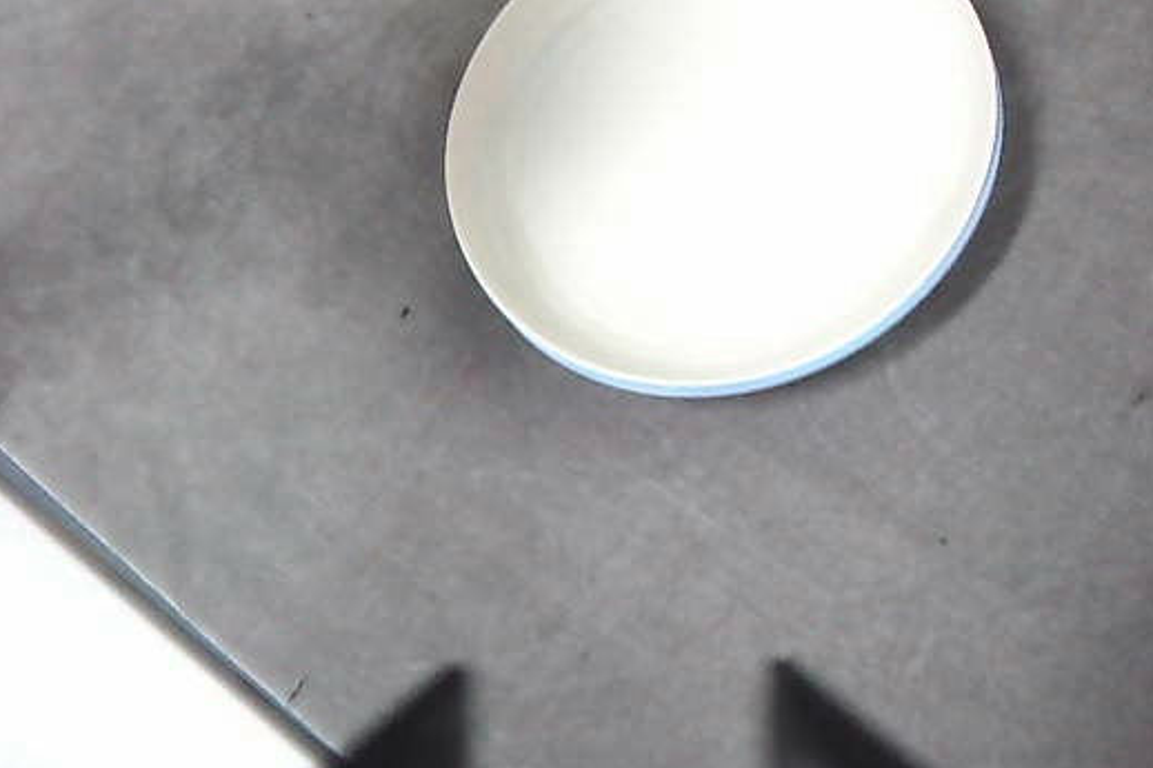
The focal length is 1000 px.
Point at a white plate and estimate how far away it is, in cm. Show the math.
Pixel: (725, 129)
Edges: (447, 160), (996, 160)
Span in pixels = 996 - 447 = 549 px
Real span: about 20.5 cm
Distance from the camera = focal length * real span / span in pixels = 1000 * 20.5 / 549 = 37.3 cm
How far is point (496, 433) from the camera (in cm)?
39.0
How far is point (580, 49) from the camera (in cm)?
42.6
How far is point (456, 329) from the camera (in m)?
0.412
